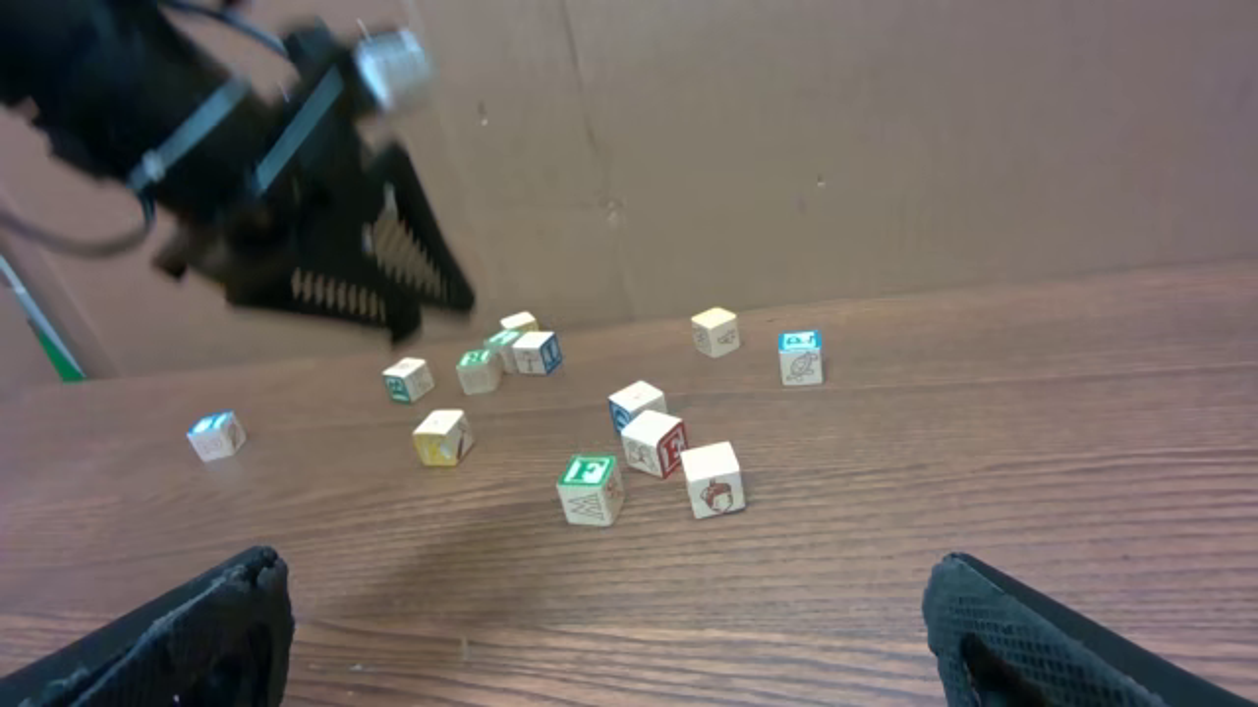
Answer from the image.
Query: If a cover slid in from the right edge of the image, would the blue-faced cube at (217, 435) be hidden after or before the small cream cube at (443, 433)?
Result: After
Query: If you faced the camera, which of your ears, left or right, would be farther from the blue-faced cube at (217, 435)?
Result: Left
